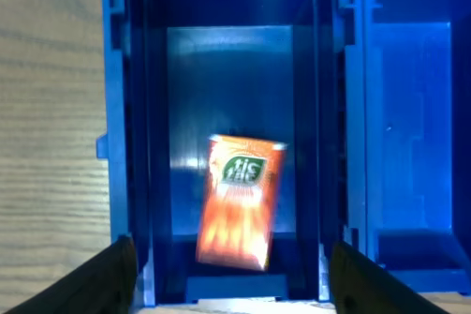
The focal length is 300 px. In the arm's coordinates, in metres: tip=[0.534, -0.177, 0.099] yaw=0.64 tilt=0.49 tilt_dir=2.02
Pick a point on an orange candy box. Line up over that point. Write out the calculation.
Orange candy box: pixel (240, 201)
Where the gripper would land: (223, 213)
Error right in the image: about 0.010 m
Error up in the image: about 0.006 m
Image right, in the arm's axes = (cos(yaw), sin(yaw)) = (cos(0.64), sin(0.64)) = (0.802, 0.597)
Image up, in the arm's axes = (-sin(yaw), cos(yaw)) = (-0.597, 0.802)
Move = error right * image right + error up * image up = 0.010 * (0.802, 0.597) + 0.006 * (-0.597, 0.802) = (0.004, 0.011) m
Goal = tip + move = (0.534, -0.177) + (0.004, 0.011) = (0.538, -0.166) m
Distance to move = sqrt(0.004^2 + 0.011^2) = 0.012 m
Lined up already (within 0.02 m)? 0.012 < 0.02, so yes
